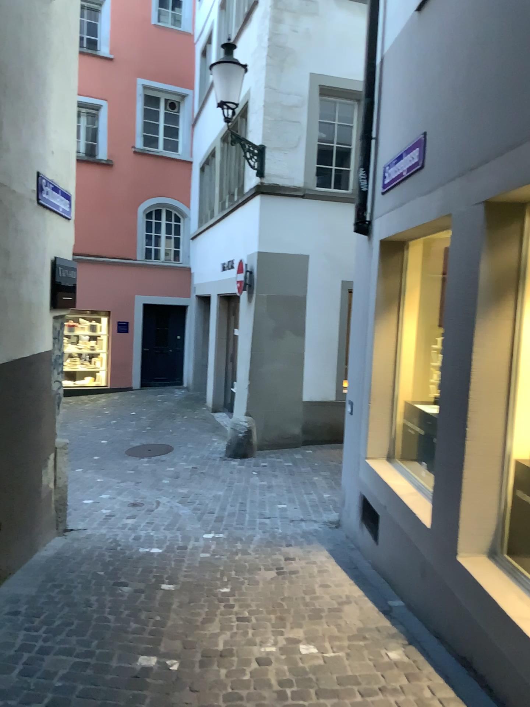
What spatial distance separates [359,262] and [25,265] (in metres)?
2.55

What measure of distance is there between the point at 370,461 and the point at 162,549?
5.77ft

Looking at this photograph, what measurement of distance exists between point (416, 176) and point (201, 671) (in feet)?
9.70

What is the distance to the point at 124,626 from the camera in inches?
123

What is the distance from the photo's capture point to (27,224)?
3912 millimetres

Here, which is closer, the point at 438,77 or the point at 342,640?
the point at 342,640

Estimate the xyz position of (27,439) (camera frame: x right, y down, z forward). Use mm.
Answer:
(-1647, 650, 4090)

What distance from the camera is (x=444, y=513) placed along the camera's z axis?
2.98 m

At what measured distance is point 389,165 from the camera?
4109 millimetres

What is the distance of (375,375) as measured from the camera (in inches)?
186

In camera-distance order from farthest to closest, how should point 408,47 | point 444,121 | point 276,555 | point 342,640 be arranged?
point 276,555 > point 408,47 > point 444,121 > point 342,640

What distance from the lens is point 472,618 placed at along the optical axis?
8.59ft

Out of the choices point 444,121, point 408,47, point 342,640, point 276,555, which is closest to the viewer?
point 342,640

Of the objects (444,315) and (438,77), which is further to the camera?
(438,77)

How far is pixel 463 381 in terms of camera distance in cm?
292

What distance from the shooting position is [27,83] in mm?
3709

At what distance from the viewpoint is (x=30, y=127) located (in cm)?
380

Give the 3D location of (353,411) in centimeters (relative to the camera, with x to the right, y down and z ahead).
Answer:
(73, 54, 479)

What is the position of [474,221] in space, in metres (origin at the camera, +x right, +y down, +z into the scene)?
(1.02, -0.60, 2.83)

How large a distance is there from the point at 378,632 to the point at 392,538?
0.80 metres

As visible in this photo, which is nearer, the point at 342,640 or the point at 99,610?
the point at 342,640

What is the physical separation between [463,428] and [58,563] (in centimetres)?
293

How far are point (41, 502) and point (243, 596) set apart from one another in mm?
1810
